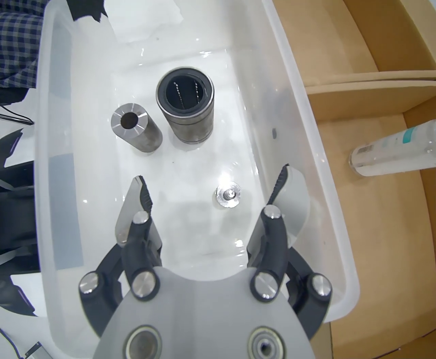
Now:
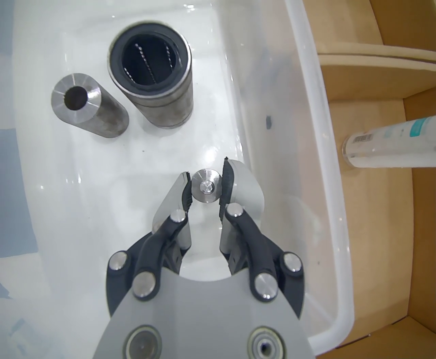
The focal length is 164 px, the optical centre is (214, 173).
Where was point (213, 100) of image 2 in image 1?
[229, 121]
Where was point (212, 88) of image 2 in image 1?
[229, 112]
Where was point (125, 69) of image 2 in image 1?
[167, 99]
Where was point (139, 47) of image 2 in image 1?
[176, 84]
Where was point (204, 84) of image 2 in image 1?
[222, 109]
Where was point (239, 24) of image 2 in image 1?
[249, 63]
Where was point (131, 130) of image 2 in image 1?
[163, 145]
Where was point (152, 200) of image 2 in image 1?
[179, 203]
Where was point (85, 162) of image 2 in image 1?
[127, 171]
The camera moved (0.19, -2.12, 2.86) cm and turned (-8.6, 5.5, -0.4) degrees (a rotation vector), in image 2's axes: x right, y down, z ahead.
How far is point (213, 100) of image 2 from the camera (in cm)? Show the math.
Match in image 1: (229, 121)
Lens distortion: small
With the camera's turn undone = (229, 121) rotated by (8.6, -5.5, 0.4) degrees = (214, 93)
Shift in y = 93 - 100 = -7 px, too small to triangulate
Depth by eye ≈ 17.2 cm
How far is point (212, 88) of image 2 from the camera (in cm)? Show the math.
Match in image 1: (229, 112)
Lens distortion: small
With the camera's turn undone = (229, 112) rotated by (8.6, -5.5, 0.4) degrees = (214, 82)
Shift in y = 82 - 88 = -6 px, too small to triangulate
Depth by eye ≈ 17.2 cm
